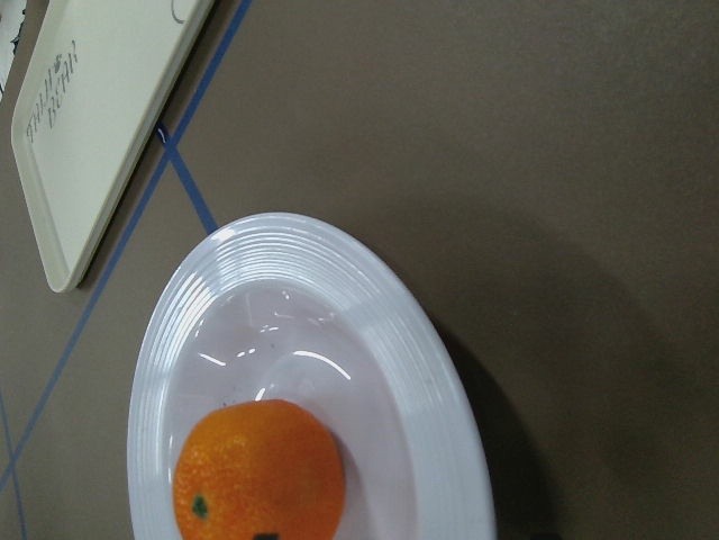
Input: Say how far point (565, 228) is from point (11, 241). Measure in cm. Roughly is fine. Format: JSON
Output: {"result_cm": 60}
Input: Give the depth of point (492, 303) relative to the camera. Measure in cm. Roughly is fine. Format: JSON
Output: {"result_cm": 19}
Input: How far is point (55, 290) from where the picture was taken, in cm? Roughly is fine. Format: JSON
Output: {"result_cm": 43}
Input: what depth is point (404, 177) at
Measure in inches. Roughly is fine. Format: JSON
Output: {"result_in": 9}
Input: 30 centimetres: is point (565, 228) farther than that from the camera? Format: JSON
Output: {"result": false}
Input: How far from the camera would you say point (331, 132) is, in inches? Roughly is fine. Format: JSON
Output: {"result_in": 10}
